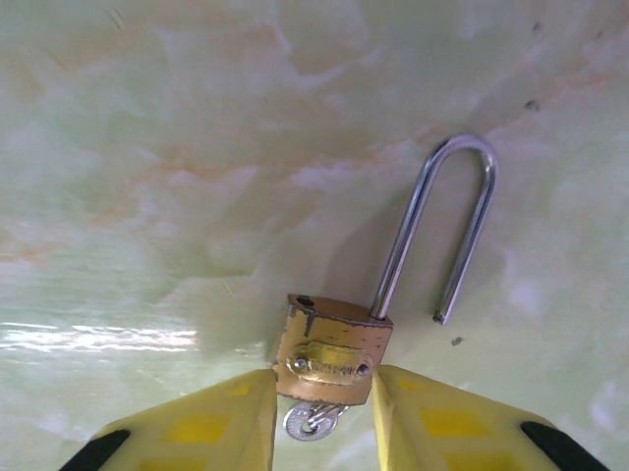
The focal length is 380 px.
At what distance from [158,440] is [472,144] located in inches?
3.90

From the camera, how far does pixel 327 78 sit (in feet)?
0.309

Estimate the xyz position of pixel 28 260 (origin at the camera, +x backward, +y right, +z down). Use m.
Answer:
(-0.095, -0.072, 0.006)

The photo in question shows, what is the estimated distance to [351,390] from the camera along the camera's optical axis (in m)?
0.105

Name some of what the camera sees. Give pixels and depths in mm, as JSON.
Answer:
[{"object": "key", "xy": [313, 422], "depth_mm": 112}, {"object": "brass padlock", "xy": [332, 343], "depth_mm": 101}, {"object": "silver shackle", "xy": [484, 203], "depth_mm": 109}]

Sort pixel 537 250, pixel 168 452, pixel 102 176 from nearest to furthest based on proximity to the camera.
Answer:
pixel 168 452 → pixel 102 176 → pixel 537 250

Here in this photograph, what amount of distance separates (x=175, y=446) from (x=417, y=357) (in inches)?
3.14

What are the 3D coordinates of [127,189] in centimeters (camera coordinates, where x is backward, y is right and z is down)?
(-9.4, -4.7, -1.1)

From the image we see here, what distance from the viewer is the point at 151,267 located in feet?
0.327

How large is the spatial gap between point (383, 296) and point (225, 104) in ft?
0.221

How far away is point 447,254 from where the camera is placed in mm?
112

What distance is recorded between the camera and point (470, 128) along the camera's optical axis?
10.3cm

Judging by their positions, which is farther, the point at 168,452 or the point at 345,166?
the point at 345,166

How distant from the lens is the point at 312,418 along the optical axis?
112 mm

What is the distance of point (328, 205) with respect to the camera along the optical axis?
0.103 meters

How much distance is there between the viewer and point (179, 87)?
0.294 feet

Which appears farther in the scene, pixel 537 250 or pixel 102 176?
pixel 537 250

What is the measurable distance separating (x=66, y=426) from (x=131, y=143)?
0.272 ft
